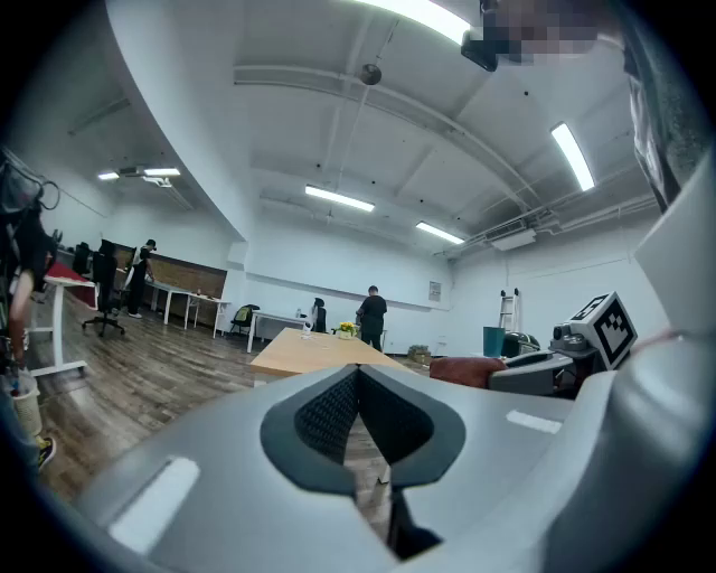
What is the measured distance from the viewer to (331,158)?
241.3 cm

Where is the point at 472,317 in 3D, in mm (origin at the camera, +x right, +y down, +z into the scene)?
(2930, 853, 3758)

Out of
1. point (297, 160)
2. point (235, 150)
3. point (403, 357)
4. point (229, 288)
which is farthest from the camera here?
point (403, 357)

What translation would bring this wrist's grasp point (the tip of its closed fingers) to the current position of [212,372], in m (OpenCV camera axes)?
(-1.646, 0.952, 1.333)

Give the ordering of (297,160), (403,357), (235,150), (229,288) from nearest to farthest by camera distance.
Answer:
(235,150) → (297,160) → (229,288) → (403,357)

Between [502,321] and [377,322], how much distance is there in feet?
8.937

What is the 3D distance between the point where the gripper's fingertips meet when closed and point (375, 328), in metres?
3.143

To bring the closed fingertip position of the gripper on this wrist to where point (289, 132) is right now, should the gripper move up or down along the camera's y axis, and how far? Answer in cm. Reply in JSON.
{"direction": "up", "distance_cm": 232.5}

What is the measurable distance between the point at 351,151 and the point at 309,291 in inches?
112.12

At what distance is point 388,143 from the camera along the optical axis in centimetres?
204.9

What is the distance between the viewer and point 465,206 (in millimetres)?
2895

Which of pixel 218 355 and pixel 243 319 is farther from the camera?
pixel 243 319

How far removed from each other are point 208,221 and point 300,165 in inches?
104.36

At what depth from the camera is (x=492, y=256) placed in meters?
3.472

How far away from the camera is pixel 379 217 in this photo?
3.724 m

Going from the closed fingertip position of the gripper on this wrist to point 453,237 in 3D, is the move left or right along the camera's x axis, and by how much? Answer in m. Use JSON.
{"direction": "right", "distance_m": 1.949}

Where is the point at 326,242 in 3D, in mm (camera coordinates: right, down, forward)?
(-706, -958, 3826)

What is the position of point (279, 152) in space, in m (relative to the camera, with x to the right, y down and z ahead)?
(-1.314, -2.224, 2.307)

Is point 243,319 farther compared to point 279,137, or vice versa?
point 243,319

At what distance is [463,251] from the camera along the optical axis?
4.223 metres

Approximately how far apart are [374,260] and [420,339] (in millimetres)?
2454

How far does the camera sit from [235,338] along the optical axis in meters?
2.959

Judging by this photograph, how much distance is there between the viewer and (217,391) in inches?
45.68

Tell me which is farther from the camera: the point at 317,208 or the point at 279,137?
the point at 317,208

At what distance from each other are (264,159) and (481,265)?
5345 mm

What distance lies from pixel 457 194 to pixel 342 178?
7.032ft

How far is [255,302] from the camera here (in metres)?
3.362
